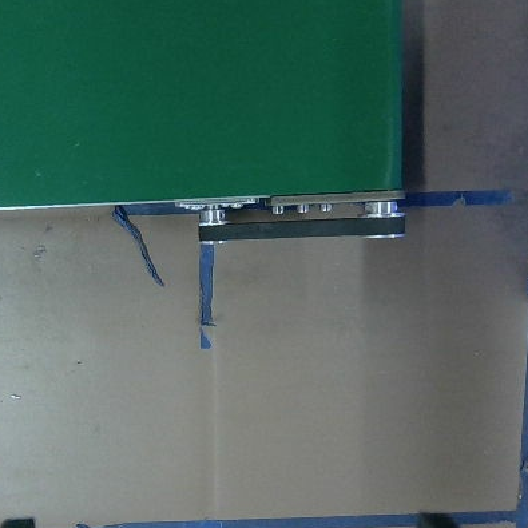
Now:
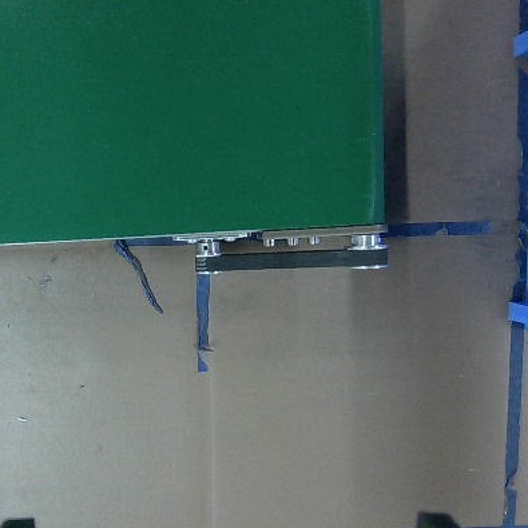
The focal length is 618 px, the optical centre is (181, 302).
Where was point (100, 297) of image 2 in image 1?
[98, 269]
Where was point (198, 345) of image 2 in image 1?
[201, 320]
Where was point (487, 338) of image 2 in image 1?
[504, 314]
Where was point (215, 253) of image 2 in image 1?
[220, 221]
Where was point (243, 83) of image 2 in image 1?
[253, 36]
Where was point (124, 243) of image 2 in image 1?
[123, 212]
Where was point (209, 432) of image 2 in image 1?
[211, 411]
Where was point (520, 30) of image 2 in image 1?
out of view
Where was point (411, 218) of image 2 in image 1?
[427, 187]
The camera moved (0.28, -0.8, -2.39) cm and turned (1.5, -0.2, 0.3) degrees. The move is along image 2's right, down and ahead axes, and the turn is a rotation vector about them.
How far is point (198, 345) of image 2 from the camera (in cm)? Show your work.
Same point in image 1: (201, 320)
Lens distortion: small
With the camera's turn undone = (201, 320) rotated by (-1.5, 0.2, -0.3) degrees = (203, 336)
Parallax in y = 336 - 345 = -9 px, too small to triangulate
Depth by eye ≈ 46.4 cm
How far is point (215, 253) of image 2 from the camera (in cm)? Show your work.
Same point in image 1: (220, 221)
Lens distortion: small
With the camera's turn undone = (220, 221) rotated by (-1.5, 0.2, -0.3) degrees = (222, 237)
Parallax in y = 237 - 253 = -16 px
Pixels from centre = 237 - 302 = -65 px
Depth = (focal length · move down - pixels from centre · move ahead) / parallax = (618 · (-0.8) - (-65) · (-2.39)) / (-16) = (-494.4 - 155.35) / (-16) = -649.75 / (-16) = 40.6 cm
